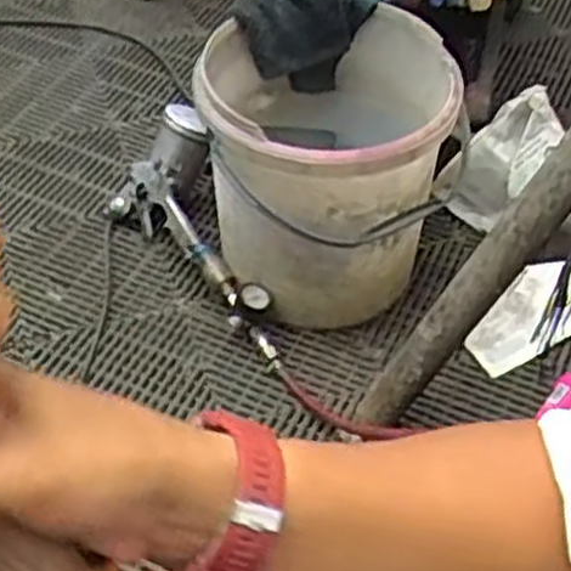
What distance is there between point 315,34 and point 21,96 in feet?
1.872

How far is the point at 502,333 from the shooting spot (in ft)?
3.858

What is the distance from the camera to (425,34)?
1.107m

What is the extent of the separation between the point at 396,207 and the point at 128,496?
73.8 centimetres

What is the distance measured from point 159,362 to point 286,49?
41.7 cm

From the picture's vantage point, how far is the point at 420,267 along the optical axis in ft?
4.128

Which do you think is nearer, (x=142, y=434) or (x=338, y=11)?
(x=142, y=434)

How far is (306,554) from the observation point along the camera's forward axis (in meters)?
0.390

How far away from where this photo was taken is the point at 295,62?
3.707ft

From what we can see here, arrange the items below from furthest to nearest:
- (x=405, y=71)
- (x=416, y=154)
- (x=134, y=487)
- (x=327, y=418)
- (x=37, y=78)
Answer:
1. (x=37, y=78)
2. (x=405, y=71)
3. (x=327, y=418)
4. (x=416, y=154)
5. (x=134, y=487)

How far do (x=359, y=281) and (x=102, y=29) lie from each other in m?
0.796

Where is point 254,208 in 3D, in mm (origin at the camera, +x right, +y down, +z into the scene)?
(-34, -85, 1017)

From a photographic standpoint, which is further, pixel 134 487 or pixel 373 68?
pixel 373 68

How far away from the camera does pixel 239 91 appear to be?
1135 mm

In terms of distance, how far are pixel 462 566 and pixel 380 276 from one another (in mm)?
733

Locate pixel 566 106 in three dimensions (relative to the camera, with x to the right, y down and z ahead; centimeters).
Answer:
(44.8, -28.6, 148.1)

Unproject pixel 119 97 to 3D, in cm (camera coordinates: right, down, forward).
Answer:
(-27.0, -30.5, 149.4)

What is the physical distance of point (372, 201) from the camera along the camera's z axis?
1000mm

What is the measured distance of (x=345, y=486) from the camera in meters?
0.394

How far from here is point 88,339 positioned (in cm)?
117.6

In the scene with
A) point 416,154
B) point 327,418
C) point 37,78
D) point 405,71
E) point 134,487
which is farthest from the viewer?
point 37,78

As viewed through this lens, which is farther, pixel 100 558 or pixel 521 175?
pixel 521 175

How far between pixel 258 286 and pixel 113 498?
787mm
